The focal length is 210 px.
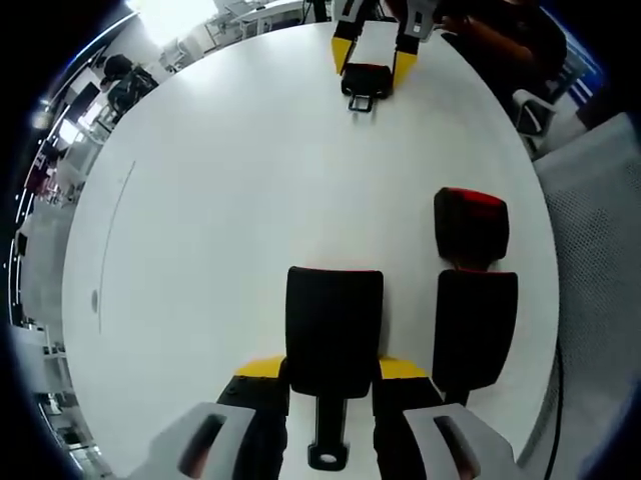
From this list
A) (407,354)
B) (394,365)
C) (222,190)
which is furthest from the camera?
(222,190)

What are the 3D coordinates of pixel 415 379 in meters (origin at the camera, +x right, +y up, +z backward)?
(0.036, -0.052, -0.073)

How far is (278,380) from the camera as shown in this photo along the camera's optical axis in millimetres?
77

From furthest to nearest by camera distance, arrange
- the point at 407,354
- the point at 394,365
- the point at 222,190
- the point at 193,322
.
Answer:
1. the point at 222,190
2. the point at 193,322
3. the point at 407,354
4. the point at 394,365

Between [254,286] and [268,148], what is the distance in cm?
12.2

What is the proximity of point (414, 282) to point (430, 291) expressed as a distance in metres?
0.013

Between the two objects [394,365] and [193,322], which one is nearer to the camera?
[394,365]

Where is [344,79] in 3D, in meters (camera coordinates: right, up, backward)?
(0.014, 0.178, -0.160)

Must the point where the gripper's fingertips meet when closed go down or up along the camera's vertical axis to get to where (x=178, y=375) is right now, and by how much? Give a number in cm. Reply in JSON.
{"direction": "down", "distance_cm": 5.3}

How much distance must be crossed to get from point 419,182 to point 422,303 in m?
0.089

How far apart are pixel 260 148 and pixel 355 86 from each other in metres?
0.114

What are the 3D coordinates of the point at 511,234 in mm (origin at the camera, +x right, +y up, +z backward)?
(149, 17, -127)

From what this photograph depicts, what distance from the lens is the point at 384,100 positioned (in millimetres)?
169

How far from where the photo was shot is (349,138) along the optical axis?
16.1cm

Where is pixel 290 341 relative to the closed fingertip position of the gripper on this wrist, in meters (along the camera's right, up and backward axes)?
(-0.024, 0.014, 0.014)

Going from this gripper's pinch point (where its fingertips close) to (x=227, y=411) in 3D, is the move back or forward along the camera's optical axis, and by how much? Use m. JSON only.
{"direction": "back", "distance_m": 0.065}

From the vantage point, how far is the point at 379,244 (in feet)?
0.455

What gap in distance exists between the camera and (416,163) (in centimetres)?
14.9

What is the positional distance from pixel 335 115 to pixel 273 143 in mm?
63

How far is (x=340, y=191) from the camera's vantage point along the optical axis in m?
0.150

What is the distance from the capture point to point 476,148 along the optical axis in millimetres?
146

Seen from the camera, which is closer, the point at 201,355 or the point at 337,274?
the point at 337,274

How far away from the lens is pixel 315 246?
0.144 m

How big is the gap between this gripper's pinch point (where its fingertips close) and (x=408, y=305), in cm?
5.5

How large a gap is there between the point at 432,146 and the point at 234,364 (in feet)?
0.783

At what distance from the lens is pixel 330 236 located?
144 millimetres

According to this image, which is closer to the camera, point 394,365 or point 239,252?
point 394,365
